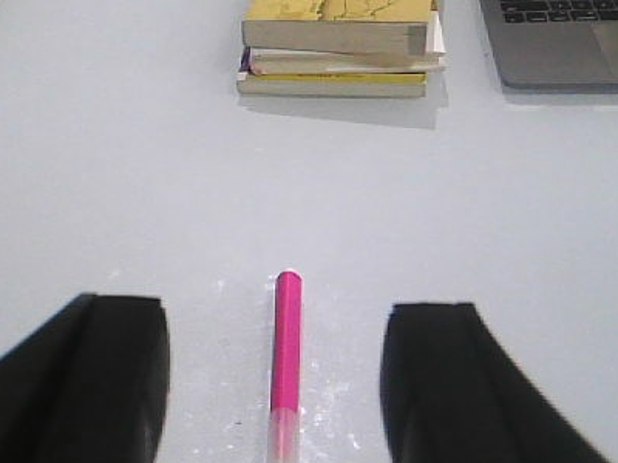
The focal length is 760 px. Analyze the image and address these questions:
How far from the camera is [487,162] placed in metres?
0.56

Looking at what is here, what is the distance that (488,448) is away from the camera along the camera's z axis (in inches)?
3.29

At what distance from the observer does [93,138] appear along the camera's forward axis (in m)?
0.58

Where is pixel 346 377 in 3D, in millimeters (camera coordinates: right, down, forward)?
(21, 82, 436)

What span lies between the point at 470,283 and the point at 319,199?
12.1 centimetres

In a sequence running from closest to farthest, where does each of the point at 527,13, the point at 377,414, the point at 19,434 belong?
the point at 19,434 < the point at 377,414 < the point at 527,13

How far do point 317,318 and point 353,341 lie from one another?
2.7 centimetres

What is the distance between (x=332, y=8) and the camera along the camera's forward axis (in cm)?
58.7

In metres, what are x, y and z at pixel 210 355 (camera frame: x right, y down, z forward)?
(-0.057, 0.072, 0.447)

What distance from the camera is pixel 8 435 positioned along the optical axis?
3.02 inches

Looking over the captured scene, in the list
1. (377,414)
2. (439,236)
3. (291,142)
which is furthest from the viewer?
(291,142)

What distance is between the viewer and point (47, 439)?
85 mm

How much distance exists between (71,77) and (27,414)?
60.4 centimetres

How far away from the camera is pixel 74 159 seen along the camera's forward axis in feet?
1.86

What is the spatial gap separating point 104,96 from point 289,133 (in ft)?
0.54

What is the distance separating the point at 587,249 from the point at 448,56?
231mm

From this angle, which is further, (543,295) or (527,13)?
(527,13)

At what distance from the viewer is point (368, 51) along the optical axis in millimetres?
589

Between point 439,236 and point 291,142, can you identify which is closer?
point 439,236

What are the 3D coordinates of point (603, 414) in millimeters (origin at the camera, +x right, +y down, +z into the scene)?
(155, 96, 418)

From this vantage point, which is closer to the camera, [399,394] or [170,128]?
[399,394]

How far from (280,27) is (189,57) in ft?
0.37

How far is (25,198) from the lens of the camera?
0.54 m
